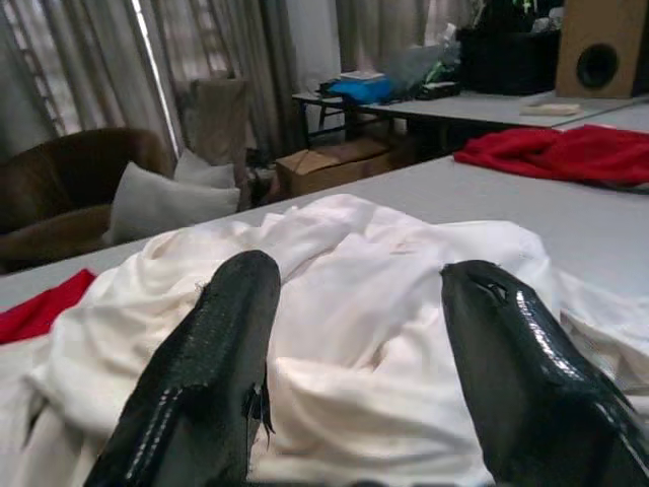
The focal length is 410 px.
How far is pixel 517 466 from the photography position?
69 millimetres

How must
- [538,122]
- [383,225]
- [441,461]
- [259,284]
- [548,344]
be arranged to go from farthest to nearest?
[538,122]
[383,225]
[441,461]
[259,284]
[548,344]

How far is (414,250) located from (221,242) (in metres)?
0.139

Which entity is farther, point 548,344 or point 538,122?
point 538,122

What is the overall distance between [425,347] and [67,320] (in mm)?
207

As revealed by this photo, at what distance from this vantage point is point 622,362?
0.669ft

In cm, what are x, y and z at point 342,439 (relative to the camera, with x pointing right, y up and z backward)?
(0.6, -7.6, -16.1)

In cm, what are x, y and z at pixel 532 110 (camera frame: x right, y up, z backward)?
(50.0, 32.9, -99.8)

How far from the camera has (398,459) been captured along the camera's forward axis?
0.515 feet

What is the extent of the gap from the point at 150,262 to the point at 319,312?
162mm

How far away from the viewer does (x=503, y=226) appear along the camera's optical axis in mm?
271

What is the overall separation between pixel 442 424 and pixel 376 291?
0.218 ft

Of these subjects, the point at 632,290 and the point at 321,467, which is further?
the point at 632,290

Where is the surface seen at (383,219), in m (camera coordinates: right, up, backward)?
(0.040, 0.018, -0.299)

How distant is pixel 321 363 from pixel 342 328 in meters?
0.021

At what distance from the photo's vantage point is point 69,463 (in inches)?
7.45

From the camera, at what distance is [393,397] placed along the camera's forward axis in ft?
0.529

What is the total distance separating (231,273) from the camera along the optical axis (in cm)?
8.7

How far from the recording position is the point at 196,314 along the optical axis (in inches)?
2.85

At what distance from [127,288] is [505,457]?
251 mm

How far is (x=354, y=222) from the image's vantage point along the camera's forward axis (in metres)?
0.239

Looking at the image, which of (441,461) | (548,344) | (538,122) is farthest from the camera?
(538,122)
